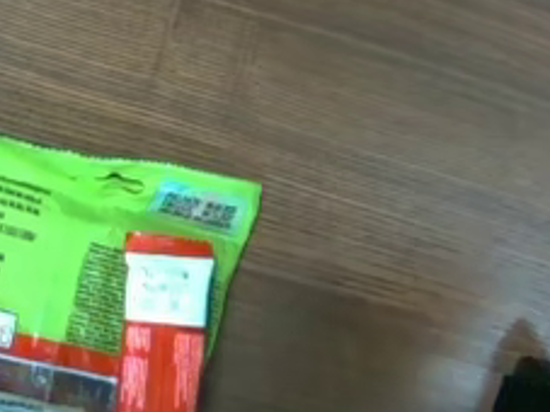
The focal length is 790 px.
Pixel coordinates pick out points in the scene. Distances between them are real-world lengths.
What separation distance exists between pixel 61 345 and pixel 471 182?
201 millimetres

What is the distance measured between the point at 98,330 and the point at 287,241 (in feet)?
0.309

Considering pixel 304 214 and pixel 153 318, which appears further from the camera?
pixel 304 214

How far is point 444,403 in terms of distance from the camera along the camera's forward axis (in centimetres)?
37.6

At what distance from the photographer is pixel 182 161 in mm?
324

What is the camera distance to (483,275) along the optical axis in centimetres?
38.4

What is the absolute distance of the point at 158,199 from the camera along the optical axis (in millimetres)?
305

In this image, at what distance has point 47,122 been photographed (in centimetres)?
30.0

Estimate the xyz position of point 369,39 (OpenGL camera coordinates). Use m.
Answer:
(0.041, 0.074, -0.360)

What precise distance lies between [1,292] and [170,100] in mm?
105

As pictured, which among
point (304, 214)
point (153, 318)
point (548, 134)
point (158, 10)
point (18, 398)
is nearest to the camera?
point (18, 398)

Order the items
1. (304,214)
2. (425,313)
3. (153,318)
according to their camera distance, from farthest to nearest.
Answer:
(425,313), (304,214), (153,318)

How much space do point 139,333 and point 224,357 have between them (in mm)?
57

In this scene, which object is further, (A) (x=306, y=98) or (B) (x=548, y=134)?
(B) (x=548, y=134)

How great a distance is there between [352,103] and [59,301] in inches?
6.14

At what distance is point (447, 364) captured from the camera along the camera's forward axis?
37.6 cm

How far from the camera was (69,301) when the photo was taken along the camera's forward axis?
0.926 ft

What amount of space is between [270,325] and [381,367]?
55mm

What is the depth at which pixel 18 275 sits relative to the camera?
274 mm

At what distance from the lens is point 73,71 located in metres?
0.304

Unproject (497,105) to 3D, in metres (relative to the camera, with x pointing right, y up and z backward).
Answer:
(0.100, 0.047, -0.387)

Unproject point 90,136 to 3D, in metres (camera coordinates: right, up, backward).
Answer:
(-0.073, 0.027, -0.307)
